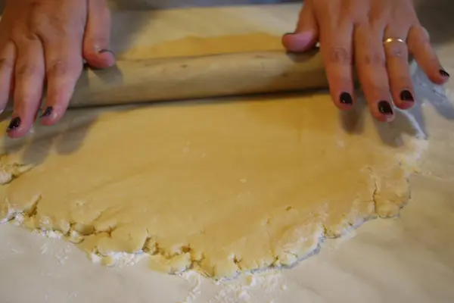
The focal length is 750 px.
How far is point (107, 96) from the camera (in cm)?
48.1
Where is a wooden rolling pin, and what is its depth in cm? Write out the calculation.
Pixel: (199, 76)
Endpoints: (76, 88), (324, 70)
Apparent span = √((324 − 76)² + (88 − 70)²) = 249 px
Actual span ≈ 16.0 cm
Distance from the camera = focal length × actual span ÷ apparent span = 750 × 16.0 ÷ 249 = 48.2 cm
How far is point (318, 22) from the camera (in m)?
0.493
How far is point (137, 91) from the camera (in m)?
0.482
